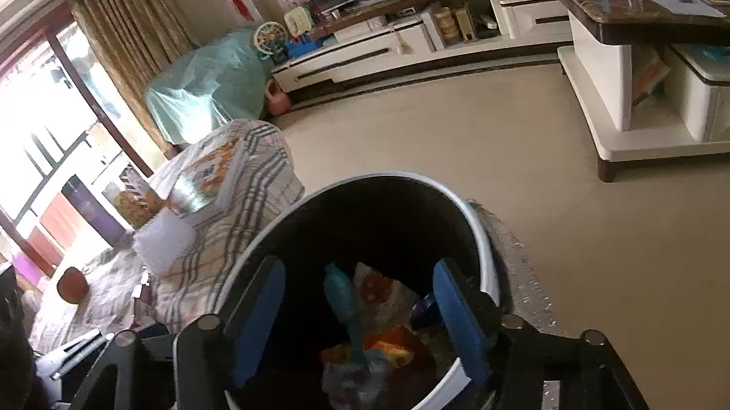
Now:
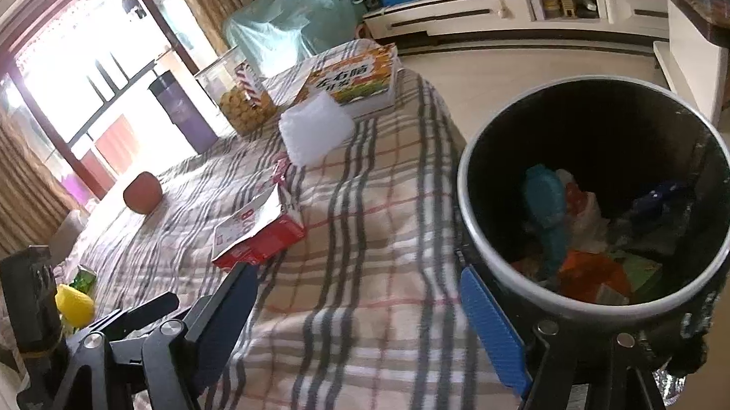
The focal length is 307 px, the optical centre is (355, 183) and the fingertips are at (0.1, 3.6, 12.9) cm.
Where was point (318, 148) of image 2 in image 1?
[165, 259]
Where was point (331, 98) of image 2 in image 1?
[172, 213]
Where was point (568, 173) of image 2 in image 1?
[366, 266]
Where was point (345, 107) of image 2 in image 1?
[185, 218]
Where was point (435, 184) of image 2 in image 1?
[214, 303]
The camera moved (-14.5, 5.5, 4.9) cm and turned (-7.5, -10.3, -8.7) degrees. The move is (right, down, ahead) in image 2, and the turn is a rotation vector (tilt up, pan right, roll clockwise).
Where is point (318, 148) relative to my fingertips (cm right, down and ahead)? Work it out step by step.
Same point in image 1: (165, 259)
Lens distortion: too large to triangulate
Depth by eye ≈ 31.2 cm
Right of the camera = (x − centre x) × depth / focal length = (318 − 355) × 31.2 / 307 = -3.8 cm
Down from the camera = (y − centre y) × depth / focal length = (148 − 183) × 31.2 / 307 = -3.6 cm
Offset = (right, down, depth) − fingertips = (-3.8, -3.6, 31.2) − (0.1, 3.6, 12.9) = (-3.9, -7.2, 18.3) cm
Between the fingers? no
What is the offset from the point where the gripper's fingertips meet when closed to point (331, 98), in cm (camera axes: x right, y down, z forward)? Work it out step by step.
Same point in image 1: (172, 213)
Lens distortion: too large to triangulate
Depth by eye ≈ 32.2 cm
Right of the camera ≈ -2.6 cm
Down from the camera ≈ -9.2 cm
Offset = (right, down, depth) − fingertips = (-2.6, -9.2, 32.2) − (0.1, 3.6, 12.9) = (-2.7, -12.8, 19.3) cm
Between the fingers? no
